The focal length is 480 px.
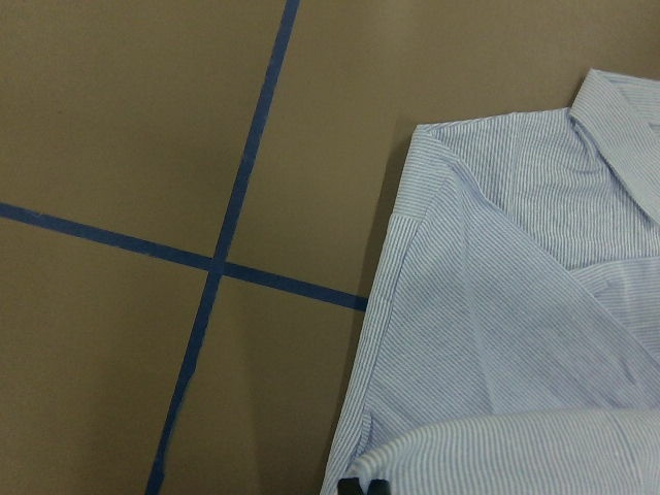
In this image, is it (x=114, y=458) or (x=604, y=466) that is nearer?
(x=604, y=466)

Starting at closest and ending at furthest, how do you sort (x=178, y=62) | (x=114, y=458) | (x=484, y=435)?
(x=484, y=435) → (x=114, y=458) → (x=178, y=62)

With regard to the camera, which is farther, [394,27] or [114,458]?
[394,27]

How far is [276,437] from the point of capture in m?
0.33

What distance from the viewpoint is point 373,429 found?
1.106ft

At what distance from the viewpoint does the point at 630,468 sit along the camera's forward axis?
0.23 m

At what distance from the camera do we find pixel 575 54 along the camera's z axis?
0.38m

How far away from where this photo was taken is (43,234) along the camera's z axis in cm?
34.1

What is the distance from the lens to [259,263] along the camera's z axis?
0.35 metres

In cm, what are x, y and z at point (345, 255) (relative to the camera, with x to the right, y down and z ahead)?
(1.1, 0.4, 35.0)

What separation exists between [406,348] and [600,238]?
0.17 meters

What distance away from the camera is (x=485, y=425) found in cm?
21.5

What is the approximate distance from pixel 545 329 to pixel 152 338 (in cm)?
28.2

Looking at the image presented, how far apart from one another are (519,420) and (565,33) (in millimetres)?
314

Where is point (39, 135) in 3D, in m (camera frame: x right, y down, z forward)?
(-0.212, -0.084, 0.349)

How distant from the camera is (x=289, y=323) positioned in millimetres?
343

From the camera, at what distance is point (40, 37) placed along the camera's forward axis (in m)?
0.36

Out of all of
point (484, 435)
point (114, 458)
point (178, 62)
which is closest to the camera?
point (484, 435)

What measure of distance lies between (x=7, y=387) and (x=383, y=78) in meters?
0.35

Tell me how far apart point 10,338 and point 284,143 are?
0.24 meters

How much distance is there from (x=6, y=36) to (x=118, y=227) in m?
0.17

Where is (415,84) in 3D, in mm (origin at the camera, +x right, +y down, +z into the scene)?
(65, -128, 369)

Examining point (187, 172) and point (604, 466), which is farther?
point (187, 172)
